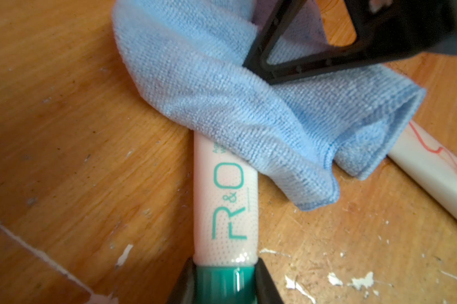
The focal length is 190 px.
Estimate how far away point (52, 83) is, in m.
0.113
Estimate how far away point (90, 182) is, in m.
0.101
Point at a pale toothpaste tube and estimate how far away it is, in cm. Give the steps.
Pixel: (225, 179)
Endpoints: (194, 230), (258, 230)
Size in pixels = 258 − 194 = 64 px
True size ≈ 2.9 cm
Depth = focal length × true size ÷ size in pixels = 190 × 2.9 ÷ 64 = 8.6 cm
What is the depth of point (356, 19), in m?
0.093
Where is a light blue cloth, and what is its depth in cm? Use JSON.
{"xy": [339, 116], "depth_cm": 10.9}
